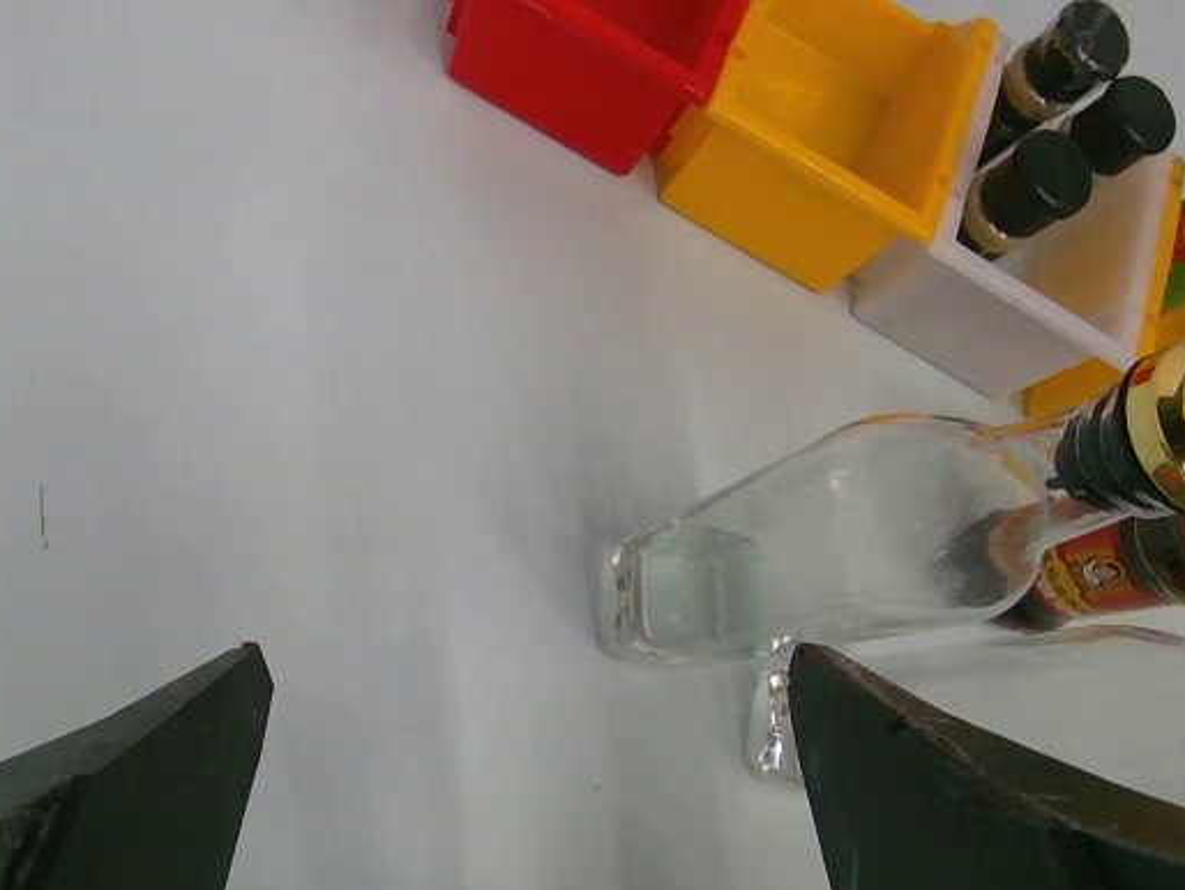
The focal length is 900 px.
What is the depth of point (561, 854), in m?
0.38
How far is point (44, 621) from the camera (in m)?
0.34
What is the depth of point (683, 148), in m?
0.43
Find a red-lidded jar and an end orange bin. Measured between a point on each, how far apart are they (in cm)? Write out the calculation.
Red-lidded jar: pixel (1140, 563), depth ≈ 37.5 cm
End orange bin: pixel (771, 144), depth ≈ 38.9 cm
Offset in the image plane ≈ 23.7 cm
Depth offset = 38.9 - 37.5 = 1.4 cm
Distance = √(offset in the image plane² + depth offset²) = √(23.7² + 1.4²) = 23.7 cm
